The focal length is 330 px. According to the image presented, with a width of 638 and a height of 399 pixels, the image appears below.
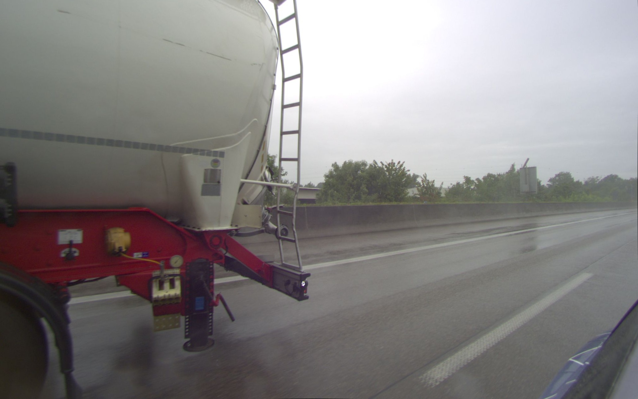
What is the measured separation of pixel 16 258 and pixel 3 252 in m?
0.13

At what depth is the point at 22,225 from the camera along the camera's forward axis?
217 centimetres

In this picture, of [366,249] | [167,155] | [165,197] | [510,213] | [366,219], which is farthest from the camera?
[510,213]

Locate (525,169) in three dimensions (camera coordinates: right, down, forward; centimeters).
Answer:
(1926, -227, 3017)

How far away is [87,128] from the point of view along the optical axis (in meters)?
2.16

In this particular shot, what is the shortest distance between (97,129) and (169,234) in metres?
0.97

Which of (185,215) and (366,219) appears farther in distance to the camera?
(366,219)

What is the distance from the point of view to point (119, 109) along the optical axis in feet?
7.31

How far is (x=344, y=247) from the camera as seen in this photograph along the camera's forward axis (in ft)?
30.7

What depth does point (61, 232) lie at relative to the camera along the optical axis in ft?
7.33

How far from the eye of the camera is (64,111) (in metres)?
2.06

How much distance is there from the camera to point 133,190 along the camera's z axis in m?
2.42

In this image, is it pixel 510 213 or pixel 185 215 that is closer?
pixel 185 215

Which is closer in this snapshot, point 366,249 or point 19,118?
point 19,118

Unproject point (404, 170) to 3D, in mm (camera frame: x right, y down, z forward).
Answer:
(7176, -1979, 26456)

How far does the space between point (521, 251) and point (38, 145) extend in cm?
993

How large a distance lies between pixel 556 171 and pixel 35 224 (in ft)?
33.6

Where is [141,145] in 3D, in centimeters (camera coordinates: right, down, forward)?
(-122, -34, 232)

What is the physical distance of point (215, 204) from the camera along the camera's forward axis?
9.54 feet

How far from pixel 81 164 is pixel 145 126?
458mm

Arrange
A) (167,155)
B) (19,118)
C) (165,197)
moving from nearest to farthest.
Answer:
(19,118) < (167,155) < (165,197)

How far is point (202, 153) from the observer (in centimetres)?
260

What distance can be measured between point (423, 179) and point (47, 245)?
3179 cm
